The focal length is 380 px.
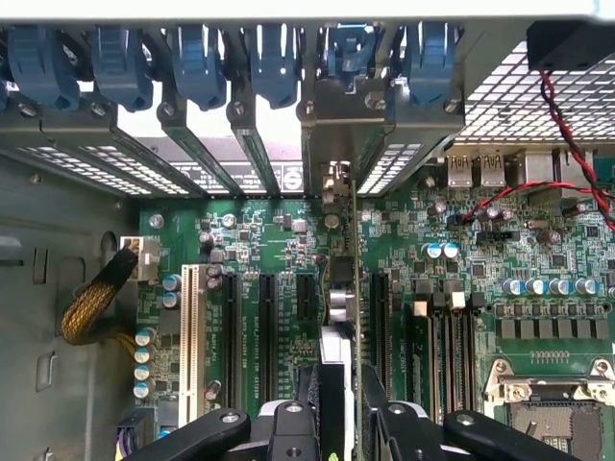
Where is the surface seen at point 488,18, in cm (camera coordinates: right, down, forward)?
(3.4, -4.0, 7.0)

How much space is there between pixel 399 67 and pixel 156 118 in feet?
0.238

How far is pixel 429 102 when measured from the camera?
104 mm

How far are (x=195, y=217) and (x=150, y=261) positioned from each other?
35 mm

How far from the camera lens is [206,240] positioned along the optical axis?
213 mm

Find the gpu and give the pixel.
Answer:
[343, 288]

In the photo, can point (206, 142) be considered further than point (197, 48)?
Yes

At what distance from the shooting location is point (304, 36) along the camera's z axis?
0.327 feet

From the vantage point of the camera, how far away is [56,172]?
0.490 feet

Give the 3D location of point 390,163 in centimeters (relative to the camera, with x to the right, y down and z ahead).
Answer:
(3.2, -2.8, 14.6)

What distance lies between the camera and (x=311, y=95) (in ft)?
0.354

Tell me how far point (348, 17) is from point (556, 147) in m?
0.167

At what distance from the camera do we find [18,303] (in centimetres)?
13.8

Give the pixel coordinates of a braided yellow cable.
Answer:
(90, 308)

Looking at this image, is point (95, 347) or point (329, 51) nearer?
point (329, 51)

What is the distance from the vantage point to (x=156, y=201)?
0.218 metres

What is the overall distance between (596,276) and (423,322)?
0.353 feet

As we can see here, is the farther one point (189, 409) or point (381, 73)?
point (189, 409)

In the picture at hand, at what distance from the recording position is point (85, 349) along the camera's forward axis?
17.7cm

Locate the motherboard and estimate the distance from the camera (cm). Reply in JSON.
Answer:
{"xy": [451, 239], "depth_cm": 21.6}

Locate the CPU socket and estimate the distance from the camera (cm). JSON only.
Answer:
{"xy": [552, 403], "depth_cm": 20.5}
